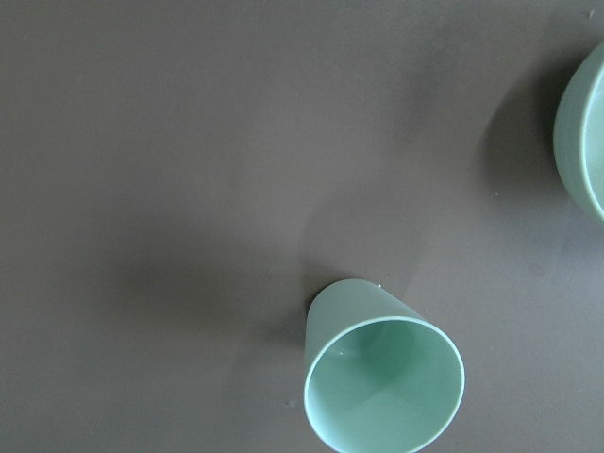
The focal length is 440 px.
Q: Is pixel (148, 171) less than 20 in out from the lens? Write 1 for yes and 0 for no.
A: 1
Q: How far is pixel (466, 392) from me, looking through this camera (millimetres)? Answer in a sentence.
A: The distance from the camera to pixel (466, 392) is 307 mm.
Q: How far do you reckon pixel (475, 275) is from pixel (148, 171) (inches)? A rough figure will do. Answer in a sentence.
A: The Euclidean distance from pixel (475, 275) to pixel (148, 171) measures 9 in.
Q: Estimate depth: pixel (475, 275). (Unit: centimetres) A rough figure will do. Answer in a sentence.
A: The depth of pixel (475, 275) is 29 cm.
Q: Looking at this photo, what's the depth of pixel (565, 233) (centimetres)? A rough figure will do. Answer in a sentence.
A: From the viewpoint of this photo, pixel (565, 233) is 29 cm away.
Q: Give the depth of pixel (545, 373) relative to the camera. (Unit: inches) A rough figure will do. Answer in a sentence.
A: Pixel (545, 373) lies at roughly 12 in from the camera.
